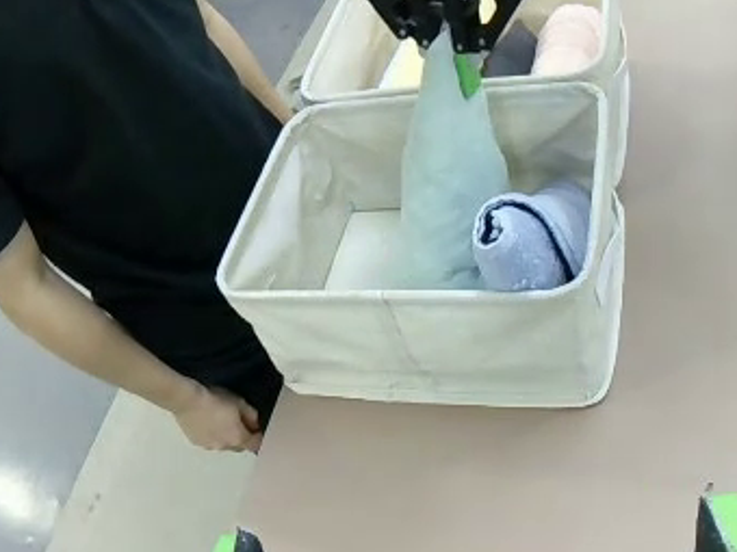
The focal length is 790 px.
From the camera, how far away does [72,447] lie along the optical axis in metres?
1.931

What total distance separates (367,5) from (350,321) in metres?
0.432

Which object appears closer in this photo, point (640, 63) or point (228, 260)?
point (228, 260)

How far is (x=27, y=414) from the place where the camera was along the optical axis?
6.760ft

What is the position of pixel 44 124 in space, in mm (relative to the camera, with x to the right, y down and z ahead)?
(-293, -138, 663)

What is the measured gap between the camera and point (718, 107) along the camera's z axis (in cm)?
72.8

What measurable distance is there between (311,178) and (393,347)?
213mm

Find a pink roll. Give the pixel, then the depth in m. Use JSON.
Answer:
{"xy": [573, 35], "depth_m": 0.745}

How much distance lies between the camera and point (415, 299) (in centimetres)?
51.6

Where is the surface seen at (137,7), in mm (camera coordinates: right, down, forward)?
(-223, -260, 710)

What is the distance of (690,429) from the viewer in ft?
1.766

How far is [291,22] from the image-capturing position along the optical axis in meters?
2.939

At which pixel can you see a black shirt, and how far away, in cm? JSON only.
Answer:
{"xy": [53, 109], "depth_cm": 66.1}

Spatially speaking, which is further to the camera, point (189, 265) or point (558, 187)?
point (189, 265)

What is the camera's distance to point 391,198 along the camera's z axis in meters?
0.763

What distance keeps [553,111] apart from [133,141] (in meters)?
0.390

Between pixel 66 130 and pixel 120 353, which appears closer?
pixel 66 130

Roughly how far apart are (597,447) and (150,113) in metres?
0.508

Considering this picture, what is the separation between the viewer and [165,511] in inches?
67.24
